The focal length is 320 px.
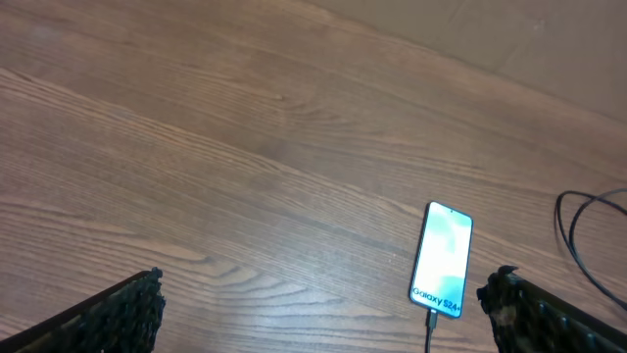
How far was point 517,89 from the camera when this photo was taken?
668mm

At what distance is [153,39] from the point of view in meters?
0.53

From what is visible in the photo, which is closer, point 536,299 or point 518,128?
point 536,299

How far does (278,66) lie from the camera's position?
56.1cm

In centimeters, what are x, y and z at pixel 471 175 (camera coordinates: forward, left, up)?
(54.5, -27.1, 0.4)

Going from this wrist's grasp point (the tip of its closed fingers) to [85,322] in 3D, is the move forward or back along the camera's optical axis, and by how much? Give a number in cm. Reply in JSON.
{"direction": "back", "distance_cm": 2.7}

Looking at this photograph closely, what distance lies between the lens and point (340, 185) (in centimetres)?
48.5

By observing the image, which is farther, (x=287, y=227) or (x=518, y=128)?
(x=518, y=128)

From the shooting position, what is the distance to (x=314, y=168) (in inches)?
19.23

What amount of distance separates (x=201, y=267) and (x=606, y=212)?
69.9 centimetres

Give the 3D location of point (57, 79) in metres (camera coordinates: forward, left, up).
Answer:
(0.464, 0.379, 0.143)

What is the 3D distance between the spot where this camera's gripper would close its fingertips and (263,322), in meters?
0.33

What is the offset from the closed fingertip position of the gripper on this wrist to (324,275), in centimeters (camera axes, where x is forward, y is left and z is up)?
(32.8, -1.5, -9.7)

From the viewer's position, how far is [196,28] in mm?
560

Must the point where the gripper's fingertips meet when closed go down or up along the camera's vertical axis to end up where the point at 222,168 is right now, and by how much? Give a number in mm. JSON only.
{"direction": "up", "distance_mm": 47}

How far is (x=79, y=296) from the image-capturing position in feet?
1.17

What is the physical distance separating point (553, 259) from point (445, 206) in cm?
19.5

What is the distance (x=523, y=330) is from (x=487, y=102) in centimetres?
65.7

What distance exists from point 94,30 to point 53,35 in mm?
57

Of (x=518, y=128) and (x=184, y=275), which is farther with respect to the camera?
(x=518, y=128)

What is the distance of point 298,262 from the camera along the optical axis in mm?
424

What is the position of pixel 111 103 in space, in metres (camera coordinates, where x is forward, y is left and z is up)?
(0.466, 0.300, 0.109)

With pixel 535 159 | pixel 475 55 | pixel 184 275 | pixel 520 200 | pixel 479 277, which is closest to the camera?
pixel 184 275

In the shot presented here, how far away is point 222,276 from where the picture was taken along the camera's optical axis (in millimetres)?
398

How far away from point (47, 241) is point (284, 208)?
28.8 centimetres

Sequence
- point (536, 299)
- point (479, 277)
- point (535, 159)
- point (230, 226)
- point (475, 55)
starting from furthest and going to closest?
point (475, 55) > point (535, 159) > point (479, 277) > point (230, 226) > point (536, 299)

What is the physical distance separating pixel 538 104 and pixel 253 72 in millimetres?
588
